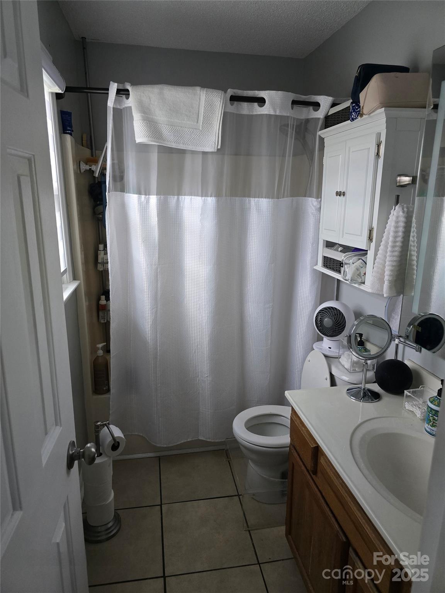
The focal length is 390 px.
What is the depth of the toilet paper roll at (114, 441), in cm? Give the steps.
Opposite edges: (112, 424), (112, 458)
Real span ≈ 14.9 cm
Span in pixels = 458 − 424 = 34 px
Distance = focal length × real span / span in pixels = 390 × 14.9 / 34 = 170.9 cm
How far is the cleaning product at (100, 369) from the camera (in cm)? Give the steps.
Opposite edges: (99, 343), (101, 395)
Real span ≈ 29.3 cm
Span in pixels = √((101 − 99)² + (395 − 343)²) = 52 px
Distance = focal length × real span / span in pixels = 390 × 29.3 / 52 = 219.8 cm
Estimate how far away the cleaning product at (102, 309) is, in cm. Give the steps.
Opposite edges: (102, 294), (102, 323)
Real span ≈ 18.8 cm
Span in pixels = 323 − 294 = 29 px
Distance = focal length × real span / span in pixels = 390 × 18.8 / 29 = 252.8 cm
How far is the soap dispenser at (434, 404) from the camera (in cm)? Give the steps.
Opposite edges: (441, 380), (433, 437)
Real span ≈ 18.3 cm
Span in pixels = √((441 − 433)² + (437 − 380)²) = 58 px
Distance = focal length × real span / span in pixels = 390 × 18.3 / 58 = 123.1 cm
